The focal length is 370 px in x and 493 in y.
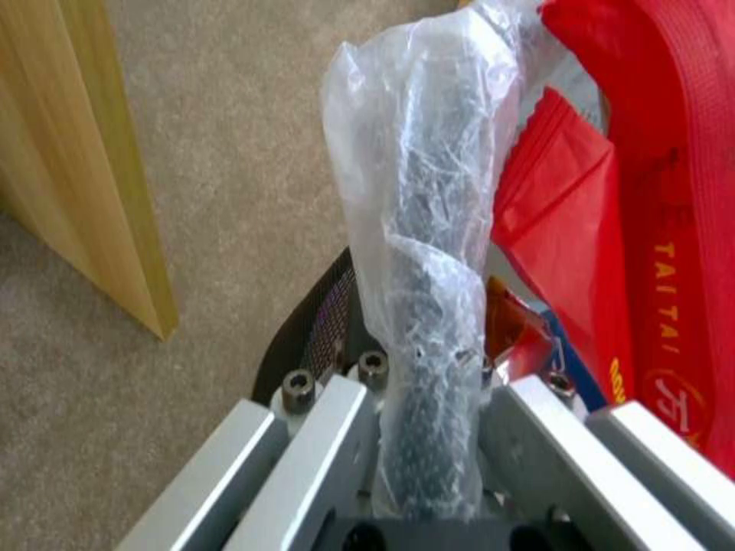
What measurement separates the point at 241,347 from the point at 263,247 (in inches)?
4.65

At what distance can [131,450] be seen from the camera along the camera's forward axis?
15.02 inches

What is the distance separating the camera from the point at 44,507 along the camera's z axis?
34.3 cm

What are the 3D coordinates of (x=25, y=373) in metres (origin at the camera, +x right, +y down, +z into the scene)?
(-0.353, 0.074, 0.382)

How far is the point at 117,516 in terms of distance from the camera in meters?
0.356

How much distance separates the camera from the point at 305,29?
771 millimetres

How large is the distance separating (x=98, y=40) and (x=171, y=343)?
0.287 m

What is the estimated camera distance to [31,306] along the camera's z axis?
16.06 inches

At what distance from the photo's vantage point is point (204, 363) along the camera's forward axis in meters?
0.438

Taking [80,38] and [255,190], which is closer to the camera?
[80,38]

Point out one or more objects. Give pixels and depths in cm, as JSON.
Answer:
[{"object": "wooden panel", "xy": [91, 168], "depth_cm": 26.8}]

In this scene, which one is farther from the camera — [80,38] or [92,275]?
[92,275]

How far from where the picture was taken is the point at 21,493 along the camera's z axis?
343 millimetres

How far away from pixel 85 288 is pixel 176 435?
176 mm

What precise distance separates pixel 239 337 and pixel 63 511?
205 millimetres

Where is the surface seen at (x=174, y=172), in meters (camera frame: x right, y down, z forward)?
(-0.276, -0.114, 0.532)

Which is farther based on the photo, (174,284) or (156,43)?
(156,43)

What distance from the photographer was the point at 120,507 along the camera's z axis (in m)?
0.360
